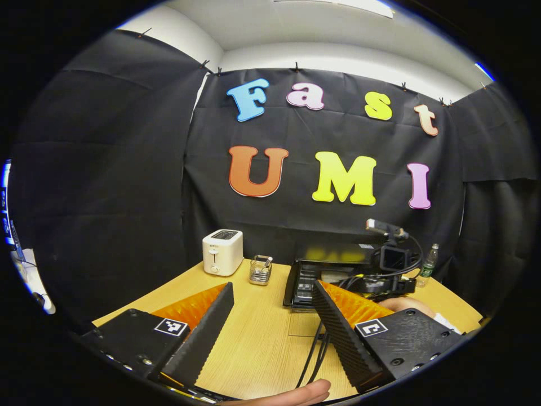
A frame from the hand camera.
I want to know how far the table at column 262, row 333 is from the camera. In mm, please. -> 323 mm
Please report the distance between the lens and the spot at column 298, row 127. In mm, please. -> 886 mm
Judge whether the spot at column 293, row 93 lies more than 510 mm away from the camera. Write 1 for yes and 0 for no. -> 1
